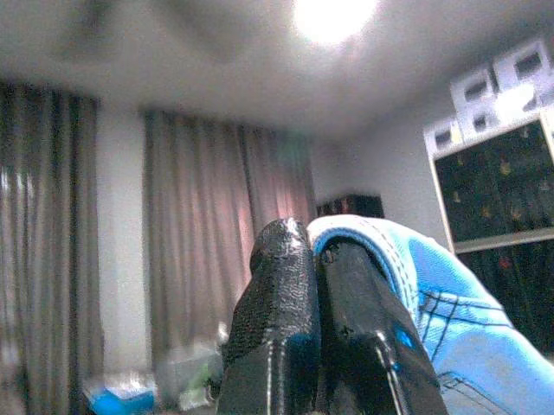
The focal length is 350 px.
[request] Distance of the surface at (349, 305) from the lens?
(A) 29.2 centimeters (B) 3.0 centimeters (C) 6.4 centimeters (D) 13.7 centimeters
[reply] (C)
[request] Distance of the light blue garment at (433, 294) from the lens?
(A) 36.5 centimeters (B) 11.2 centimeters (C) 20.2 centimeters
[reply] (B)
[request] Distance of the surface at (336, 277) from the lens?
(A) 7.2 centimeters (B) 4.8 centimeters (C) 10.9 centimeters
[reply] (A)
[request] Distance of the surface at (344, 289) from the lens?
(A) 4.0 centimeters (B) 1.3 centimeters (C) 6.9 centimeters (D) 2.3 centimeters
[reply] (C)
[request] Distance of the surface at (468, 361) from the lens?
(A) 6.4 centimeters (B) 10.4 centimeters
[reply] (B)
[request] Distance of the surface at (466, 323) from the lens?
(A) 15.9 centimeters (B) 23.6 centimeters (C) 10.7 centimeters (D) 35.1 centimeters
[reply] (C)
